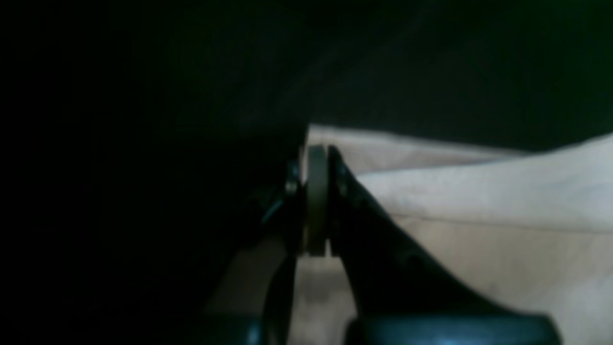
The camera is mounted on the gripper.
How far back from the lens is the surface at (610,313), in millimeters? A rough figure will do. about 172 mm
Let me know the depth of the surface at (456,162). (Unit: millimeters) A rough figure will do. about 170 mm
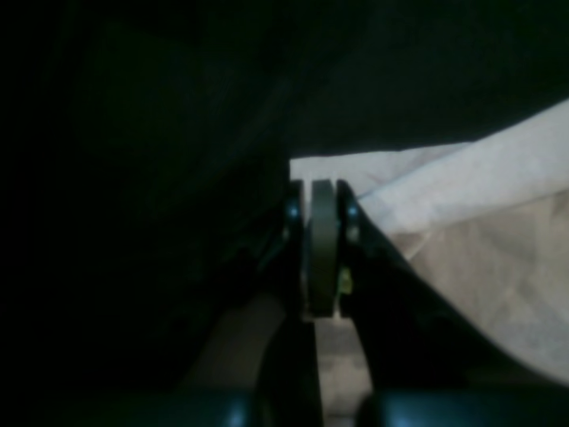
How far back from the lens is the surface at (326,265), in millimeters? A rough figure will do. about 96 mm
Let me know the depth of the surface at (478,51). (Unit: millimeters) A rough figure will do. about 154 mm
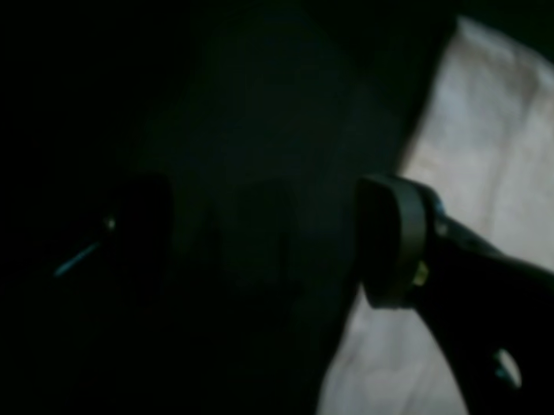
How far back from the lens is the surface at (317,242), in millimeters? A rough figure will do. about 181 mm
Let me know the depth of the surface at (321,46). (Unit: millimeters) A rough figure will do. about 172 mm
